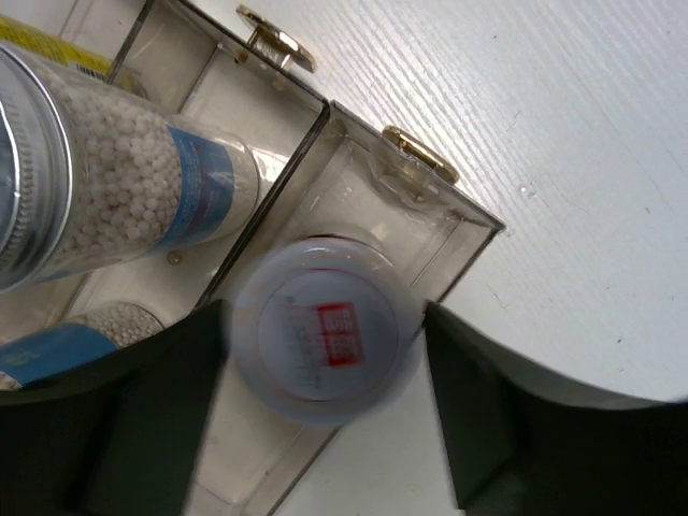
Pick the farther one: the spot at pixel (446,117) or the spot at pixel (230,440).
The spot at pixel (230,440).

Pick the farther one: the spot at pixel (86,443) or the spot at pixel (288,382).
The spot at pixel (288,382).

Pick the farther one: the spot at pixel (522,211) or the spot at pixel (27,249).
The spot at pixel (522,211).

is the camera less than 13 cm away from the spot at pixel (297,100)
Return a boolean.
False

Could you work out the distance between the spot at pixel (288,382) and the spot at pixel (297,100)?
Approximately 14.5 cm.

